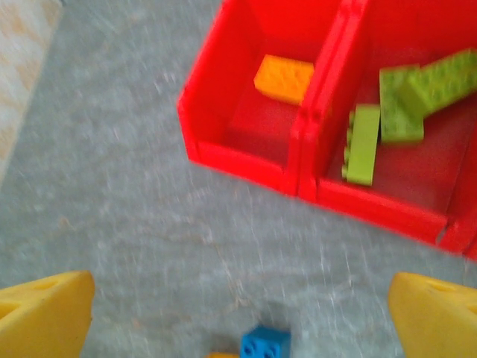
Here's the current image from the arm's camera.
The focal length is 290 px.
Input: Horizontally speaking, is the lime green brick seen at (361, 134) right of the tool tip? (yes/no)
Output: Yes.
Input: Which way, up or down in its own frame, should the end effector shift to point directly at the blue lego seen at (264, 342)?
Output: To aim directly at the blue lego seen at (264, 342), the end effector must shift, in its own frame, down.
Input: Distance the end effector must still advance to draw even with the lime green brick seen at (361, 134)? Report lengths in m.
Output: The approach-axis offset between the TCP and the lime green brick seen at (361, 134) is 0.159 metres.
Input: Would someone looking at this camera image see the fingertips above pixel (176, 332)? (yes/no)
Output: Yes.
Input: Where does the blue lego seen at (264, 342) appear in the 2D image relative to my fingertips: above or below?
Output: In the 2D image, the blue lego seen at (264, 342) is below the fingertips.
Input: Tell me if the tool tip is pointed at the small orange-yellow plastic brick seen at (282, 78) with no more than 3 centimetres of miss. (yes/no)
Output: No.
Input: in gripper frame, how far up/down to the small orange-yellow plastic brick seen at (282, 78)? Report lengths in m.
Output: In gripper coordinates, the vertical correction needed to align with the small orange-yellow plastic brick seen at (282, 78) is 0.033 metres up.
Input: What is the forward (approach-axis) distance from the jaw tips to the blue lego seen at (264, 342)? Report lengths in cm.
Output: Along where the gripper points, the separation between its tips and the blue lego seen at (264, 342) is 7.6 centimetres.
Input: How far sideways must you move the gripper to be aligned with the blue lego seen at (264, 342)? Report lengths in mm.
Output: The horizontal offset in the image from the tool tip to the blue lego seen at (264, 342) is 17 millimetres right.
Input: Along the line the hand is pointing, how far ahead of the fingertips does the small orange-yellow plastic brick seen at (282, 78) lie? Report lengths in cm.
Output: The fingertips would draw even with the small orange-yellow plastic brick seen at (282, 78) after a forward move of 23.4 centimetres.
